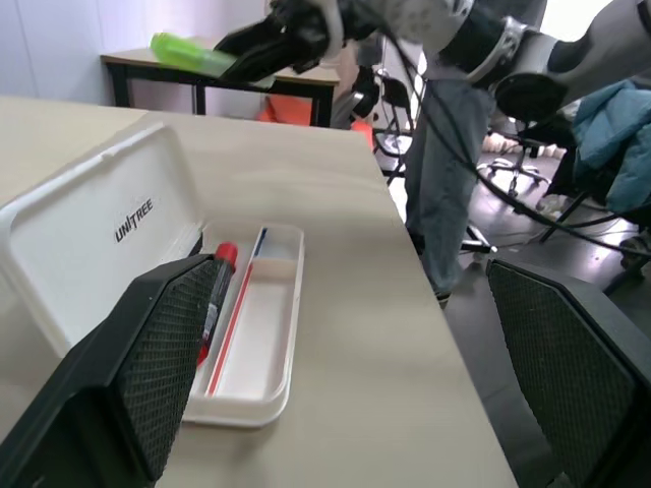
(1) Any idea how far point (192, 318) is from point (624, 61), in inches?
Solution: Estimated: 15.3in.
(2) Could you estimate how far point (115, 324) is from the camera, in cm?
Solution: The depth is 6.5cm.
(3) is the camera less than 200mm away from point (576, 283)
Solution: Yes.
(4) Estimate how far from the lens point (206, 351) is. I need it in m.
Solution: Maybe 0.221m.
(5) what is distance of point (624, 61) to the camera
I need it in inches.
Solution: Estimated at 12.4in.
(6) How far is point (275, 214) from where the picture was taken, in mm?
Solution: It's 392mm away.
